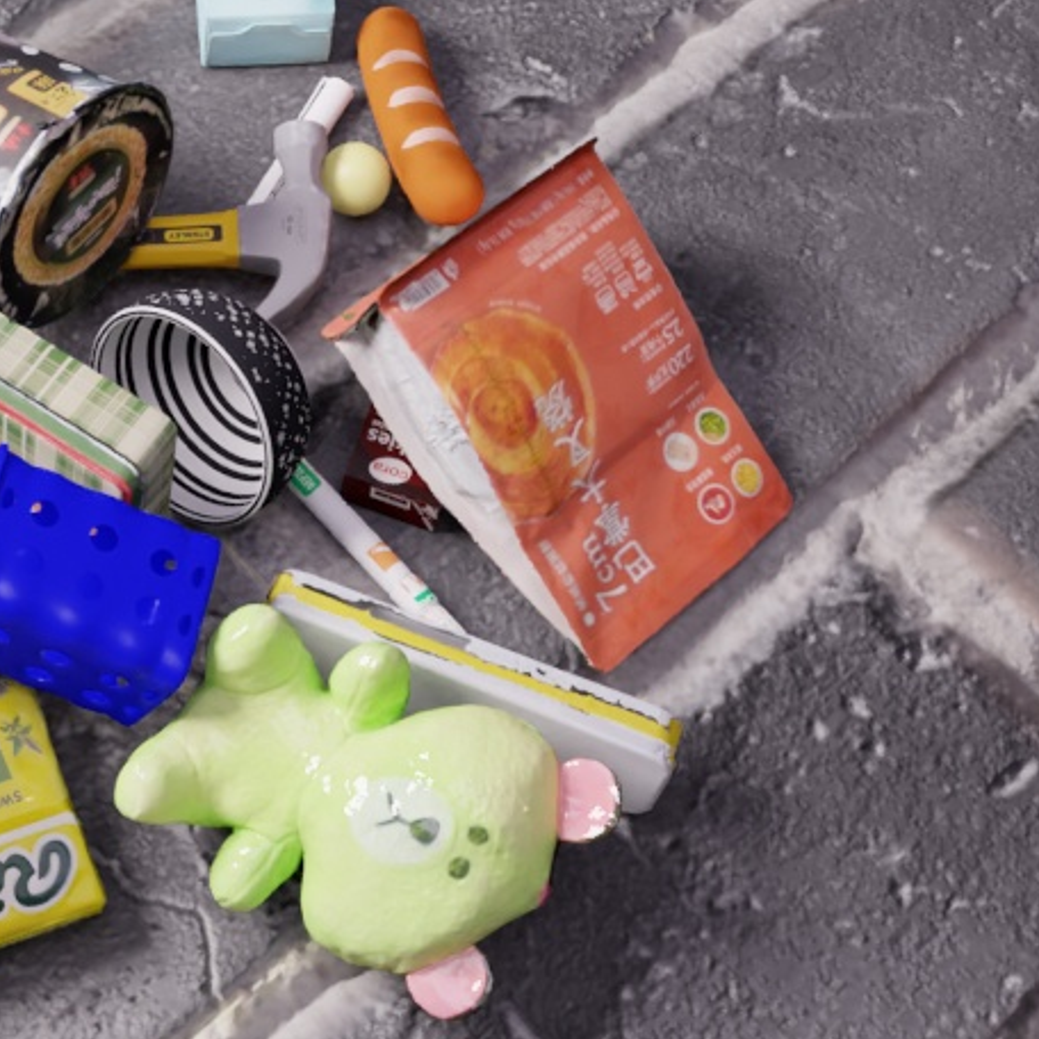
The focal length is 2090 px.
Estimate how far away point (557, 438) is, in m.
1.01
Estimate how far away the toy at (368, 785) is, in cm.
96.2
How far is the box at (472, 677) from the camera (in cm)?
100.5
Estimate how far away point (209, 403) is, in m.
1.01
